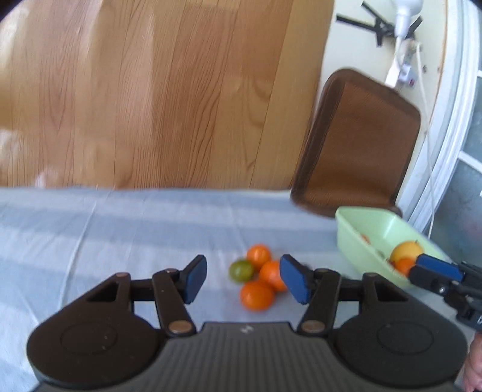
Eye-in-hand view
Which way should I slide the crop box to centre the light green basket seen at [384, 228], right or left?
right
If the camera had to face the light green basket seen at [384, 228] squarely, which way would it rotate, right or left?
right
